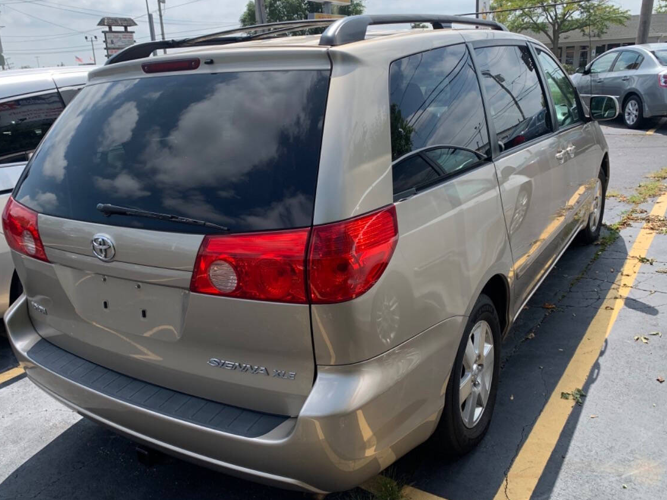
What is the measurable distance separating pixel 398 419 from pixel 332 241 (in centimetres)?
67

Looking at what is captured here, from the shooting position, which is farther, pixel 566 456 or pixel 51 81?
pixel 51 81

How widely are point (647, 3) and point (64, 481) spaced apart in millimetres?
21315

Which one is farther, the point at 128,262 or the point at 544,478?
the point at 544,478

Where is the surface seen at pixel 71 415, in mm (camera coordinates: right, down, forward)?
(-1425, 900, 3166)

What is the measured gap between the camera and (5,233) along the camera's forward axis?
2574 mm

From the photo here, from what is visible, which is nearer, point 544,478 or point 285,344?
point 285,344

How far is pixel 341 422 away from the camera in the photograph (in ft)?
5.87

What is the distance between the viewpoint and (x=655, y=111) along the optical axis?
11.7 m

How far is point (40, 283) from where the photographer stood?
2405mm

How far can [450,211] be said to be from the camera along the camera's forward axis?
2.27 m

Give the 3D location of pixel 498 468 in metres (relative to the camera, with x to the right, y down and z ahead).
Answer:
(0.72, 0.96, 2.62)

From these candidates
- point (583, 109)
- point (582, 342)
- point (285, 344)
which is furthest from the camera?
point (583, 109)

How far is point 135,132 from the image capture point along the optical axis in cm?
218

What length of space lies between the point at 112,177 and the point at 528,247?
213cm

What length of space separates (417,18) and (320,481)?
1.98 meters

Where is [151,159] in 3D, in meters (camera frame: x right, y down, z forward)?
(-0.65, -0.32, 2.08)

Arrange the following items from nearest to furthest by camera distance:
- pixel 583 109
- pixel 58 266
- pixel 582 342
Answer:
1. pixel 58 266
2. pixel 582 342
3. pixel 583 109

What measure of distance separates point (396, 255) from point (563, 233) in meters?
2.51

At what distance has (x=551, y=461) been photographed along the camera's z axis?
8.68 feet

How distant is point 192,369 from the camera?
201cm

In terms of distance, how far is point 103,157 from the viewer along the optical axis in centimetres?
223

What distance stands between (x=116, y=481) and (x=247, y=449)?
3.72 feet
